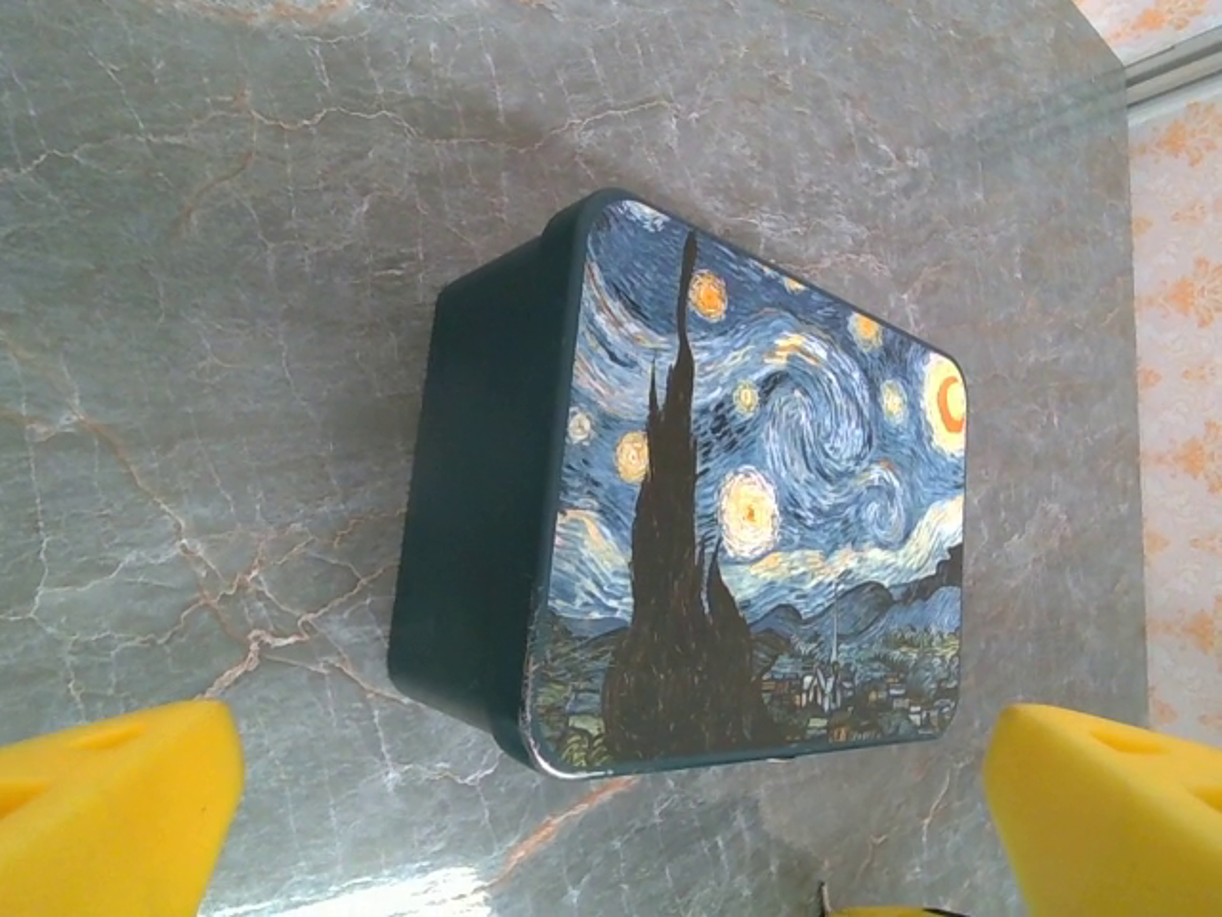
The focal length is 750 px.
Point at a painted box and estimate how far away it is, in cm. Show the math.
Location: (764, 497)
Edge pixels: (672, 769), (685, 221)
Size in the image = sqrt((685 - 672)**2 + (769 - 221)**2) = 548 px
Physical size ~ 12.8 cm
Distance from the camera = focal length * physical size / size in the image = 750 * 12.8 / 548 = 17.5 cm
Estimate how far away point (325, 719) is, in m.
0.194
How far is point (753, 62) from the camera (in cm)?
32.2
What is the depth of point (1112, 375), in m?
0.570
